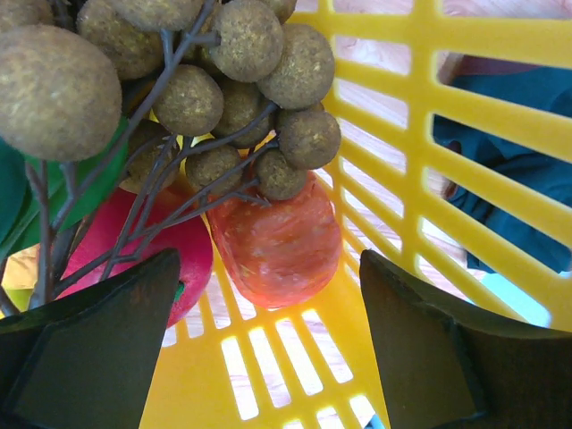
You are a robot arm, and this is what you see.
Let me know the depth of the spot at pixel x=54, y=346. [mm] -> 68 mm
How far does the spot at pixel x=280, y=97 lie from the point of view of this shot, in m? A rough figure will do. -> 0.12 m
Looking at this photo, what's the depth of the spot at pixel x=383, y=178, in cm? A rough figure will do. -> 12 cm
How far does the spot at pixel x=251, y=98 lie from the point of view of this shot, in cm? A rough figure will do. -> 12 cm
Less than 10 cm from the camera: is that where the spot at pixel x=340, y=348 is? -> No
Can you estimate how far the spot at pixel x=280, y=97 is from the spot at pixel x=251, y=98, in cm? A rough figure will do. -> 1 cm
